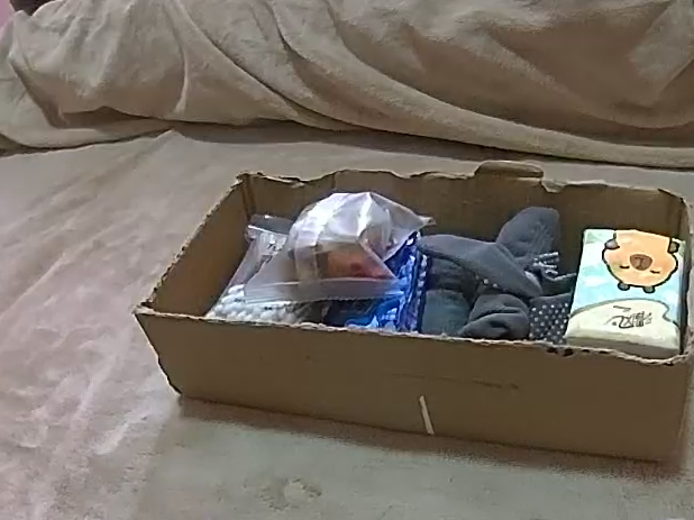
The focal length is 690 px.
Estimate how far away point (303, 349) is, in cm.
29.1
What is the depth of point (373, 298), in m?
0.32
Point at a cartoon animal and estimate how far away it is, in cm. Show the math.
Location: (638, 258)
Endpoints: (603, 257), (677, 266)
Apparent size = sqrt((677 - 603)**2 + (266 - 257)**2) = 75 px
Real size ~ 3.3 cm
Depth = focal length * real size / apparent size = 690 * 3.3 / 75 = 30.4 cm
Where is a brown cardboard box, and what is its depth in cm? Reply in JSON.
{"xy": [589, 400], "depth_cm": 27.3}
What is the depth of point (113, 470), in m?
0.33
